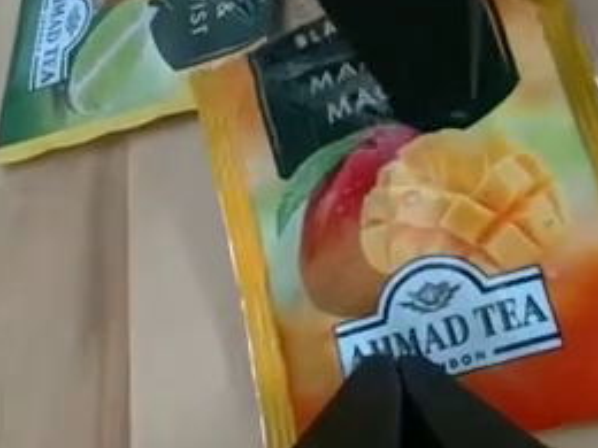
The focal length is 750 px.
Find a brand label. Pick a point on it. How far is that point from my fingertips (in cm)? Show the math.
Where the fingertips would meet: pixel (407, 383), depth: about 10.9 cm
Brand label: pixel (463, 315), depth: about 9.1 cm
Forward = object depth - fingertip depth = 9.1 - 10.9 = -1.8 cm
Right of the fingertips: about 0.5 cm
Down from the fingertips: about -1.1 cm
Straight-line distance = sqrt(forward^2 + right^2 + down^2) = sqrt((-1.8)^2 + 0.5^2 + (-1.1)^2) = 2.2 cm
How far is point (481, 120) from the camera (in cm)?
9.9
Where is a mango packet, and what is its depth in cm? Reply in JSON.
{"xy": [447, 244], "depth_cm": 9.5}
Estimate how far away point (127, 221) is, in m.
0.119
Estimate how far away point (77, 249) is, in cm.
12.2
